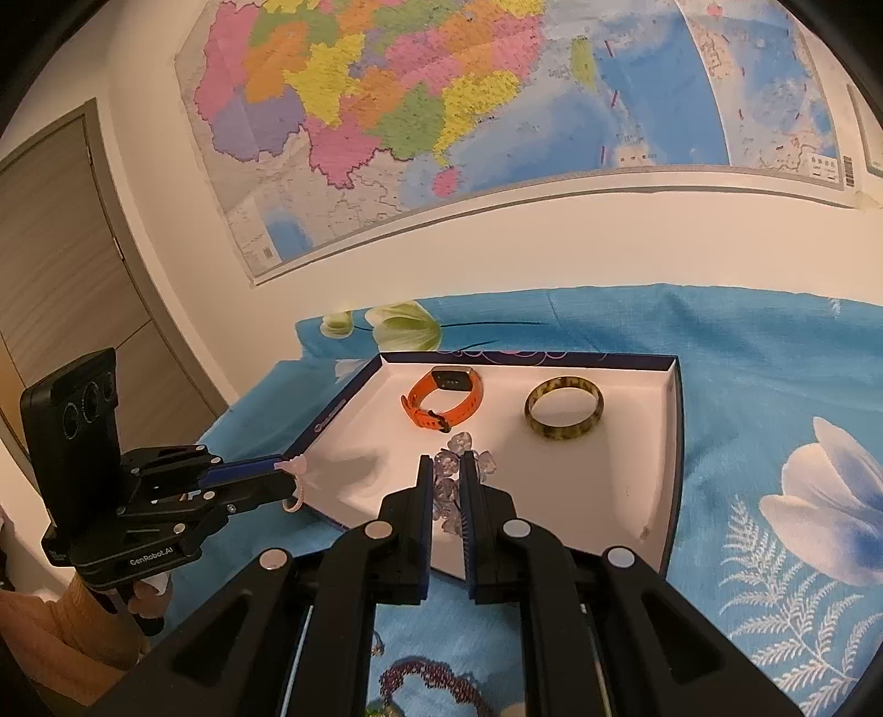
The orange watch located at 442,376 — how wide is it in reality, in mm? approximately 67 millimetres
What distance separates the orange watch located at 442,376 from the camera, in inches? approximately 12 inches
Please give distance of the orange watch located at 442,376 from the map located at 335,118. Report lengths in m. approximately 0.33 metres
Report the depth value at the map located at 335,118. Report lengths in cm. approximately 30 centimetres
